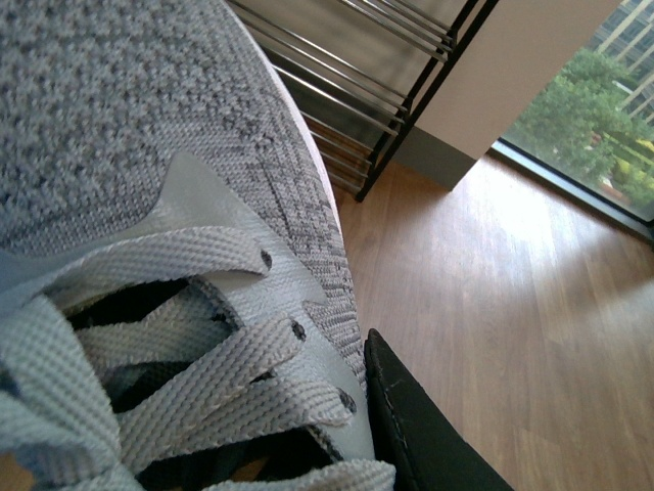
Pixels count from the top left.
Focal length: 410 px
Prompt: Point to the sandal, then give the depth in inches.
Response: not in frame

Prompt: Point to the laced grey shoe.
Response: (123,114)

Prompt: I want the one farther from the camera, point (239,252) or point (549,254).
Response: point (549,254)

